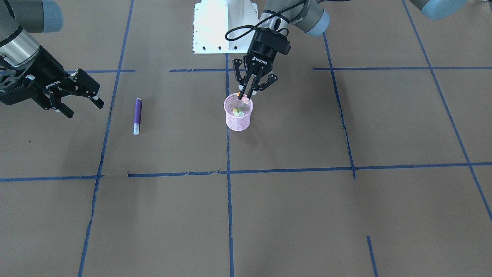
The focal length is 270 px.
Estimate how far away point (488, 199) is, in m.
0.83
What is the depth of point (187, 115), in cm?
91.3
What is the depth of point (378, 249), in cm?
75.8
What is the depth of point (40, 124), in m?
0.88
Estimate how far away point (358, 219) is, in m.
0.79
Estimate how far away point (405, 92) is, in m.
0.99
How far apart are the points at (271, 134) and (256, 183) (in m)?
0.17
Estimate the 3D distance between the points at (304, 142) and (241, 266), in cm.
42.9
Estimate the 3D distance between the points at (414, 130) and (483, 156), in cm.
23.1
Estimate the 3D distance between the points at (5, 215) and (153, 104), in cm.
52.4
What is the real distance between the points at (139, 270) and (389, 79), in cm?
106.1
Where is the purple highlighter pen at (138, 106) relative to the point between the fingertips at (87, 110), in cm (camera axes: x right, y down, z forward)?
3.5, -3.9, 23.3
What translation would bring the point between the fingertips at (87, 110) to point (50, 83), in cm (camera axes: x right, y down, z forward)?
-1.5, -4.6, -10.6
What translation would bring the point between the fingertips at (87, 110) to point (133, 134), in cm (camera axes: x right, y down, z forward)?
3.4, 5.5, 19.9
